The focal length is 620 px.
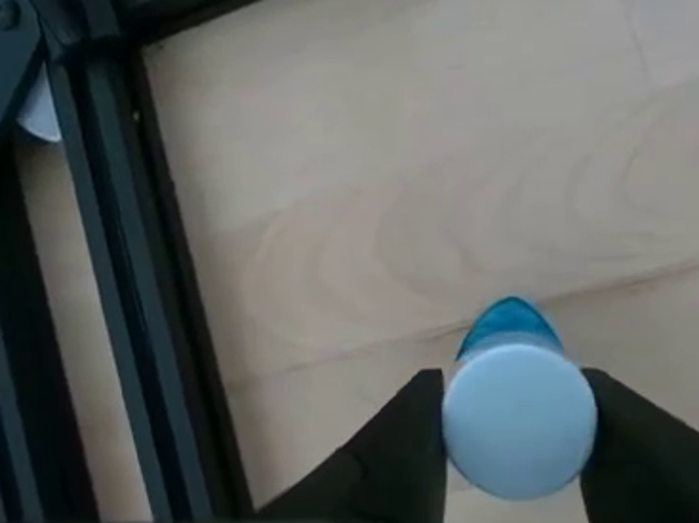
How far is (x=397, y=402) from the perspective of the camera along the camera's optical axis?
90mm

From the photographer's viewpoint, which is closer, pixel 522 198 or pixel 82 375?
pixel 522 198

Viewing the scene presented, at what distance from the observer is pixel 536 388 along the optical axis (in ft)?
0.27

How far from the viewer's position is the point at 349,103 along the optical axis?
19.3cm

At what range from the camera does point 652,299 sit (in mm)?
160

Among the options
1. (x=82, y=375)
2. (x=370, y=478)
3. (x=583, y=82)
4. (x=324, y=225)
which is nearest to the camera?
(x=370, y=478)

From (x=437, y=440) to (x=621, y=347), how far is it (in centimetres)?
10.4

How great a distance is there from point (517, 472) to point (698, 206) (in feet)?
0.37

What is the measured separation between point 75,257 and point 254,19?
0.10 metres

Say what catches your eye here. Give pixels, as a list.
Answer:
- small blue bottle [503,331]

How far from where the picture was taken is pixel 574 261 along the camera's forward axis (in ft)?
0.55

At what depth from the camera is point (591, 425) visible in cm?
8.1

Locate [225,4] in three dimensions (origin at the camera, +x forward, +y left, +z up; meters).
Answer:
(0.204, 0.038, 0.080)

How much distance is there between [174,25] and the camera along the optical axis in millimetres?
209

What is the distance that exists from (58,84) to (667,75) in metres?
0.18

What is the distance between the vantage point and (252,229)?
0.20m

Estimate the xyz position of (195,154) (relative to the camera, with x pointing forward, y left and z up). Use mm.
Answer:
(210, 49, 34)
